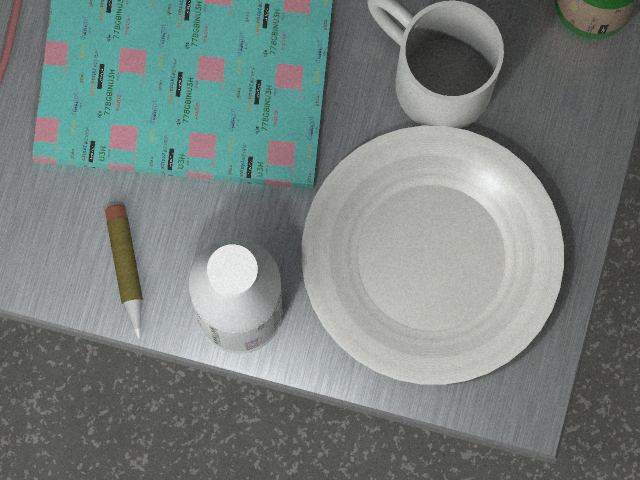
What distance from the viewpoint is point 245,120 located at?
1608 millimetres

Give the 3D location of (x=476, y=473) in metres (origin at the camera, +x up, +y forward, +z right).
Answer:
(-0.224, 2.324, 0.150)

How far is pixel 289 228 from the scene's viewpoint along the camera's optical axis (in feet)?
5.300

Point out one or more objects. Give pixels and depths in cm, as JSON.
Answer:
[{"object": "plate", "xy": [432, 255], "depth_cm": 160.9}, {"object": "marker", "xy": [125, 263], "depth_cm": 159.6}]

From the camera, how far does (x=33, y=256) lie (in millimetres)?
1611

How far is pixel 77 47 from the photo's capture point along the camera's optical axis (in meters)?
1.616

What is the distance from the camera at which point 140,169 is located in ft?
5.286

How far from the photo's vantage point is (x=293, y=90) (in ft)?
5.289

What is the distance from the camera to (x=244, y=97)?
161.1cm

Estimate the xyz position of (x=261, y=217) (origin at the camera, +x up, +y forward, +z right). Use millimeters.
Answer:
(15, 1617, -39)

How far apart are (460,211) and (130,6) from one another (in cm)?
26.0

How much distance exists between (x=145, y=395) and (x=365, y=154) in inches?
30.77

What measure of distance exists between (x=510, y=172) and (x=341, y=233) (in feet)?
0.391

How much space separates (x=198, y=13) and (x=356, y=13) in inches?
4.25

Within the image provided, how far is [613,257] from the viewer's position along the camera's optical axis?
2.361 m
